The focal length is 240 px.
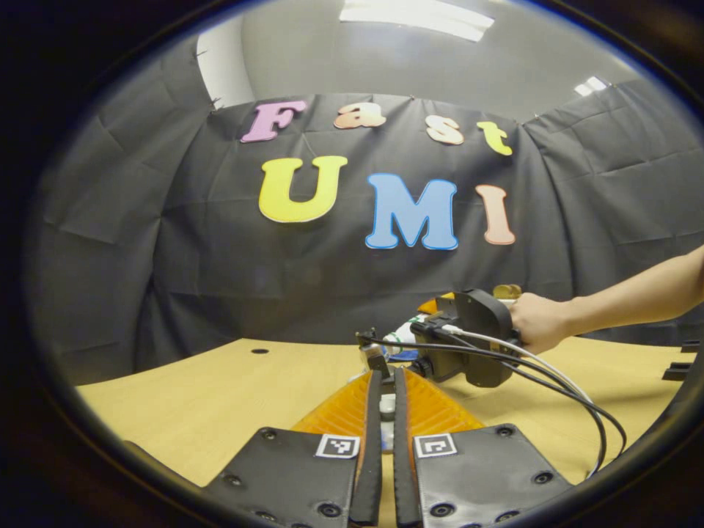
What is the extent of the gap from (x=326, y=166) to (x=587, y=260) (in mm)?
1189

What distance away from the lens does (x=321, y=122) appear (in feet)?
3.170

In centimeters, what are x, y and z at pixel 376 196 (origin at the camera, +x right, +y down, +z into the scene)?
(8.7, -28.9, 86.5)

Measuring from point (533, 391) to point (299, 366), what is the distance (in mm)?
572

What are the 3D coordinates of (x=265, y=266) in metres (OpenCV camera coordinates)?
(-0.328, 0.009, 0.851)

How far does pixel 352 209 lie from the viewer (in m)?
0.860

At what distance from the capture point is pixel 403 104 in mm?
995

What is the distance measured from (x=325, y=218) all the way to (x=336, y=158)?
320mm

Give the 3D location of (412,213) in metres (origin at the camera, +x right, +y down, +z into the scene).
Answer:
(0.222, -0.219, 0.852)

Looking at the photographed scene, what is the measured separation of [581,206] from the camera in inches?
24.36

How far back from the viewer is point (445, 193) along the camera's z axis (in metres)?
0.867

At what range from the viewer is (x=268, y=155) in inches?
36.10

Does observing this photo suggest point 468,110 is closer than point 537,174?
No

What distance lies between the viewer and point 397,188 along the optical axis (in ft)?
2.853

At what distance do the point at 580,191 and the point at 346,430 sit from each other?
120.4cm

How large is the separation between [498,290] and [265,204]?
37.32 inches

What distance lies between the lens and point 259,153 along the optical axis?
91.9 cm

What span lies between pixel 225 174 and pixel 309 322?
0.817 m

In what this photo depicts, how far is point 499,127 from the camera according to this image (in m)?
0.925
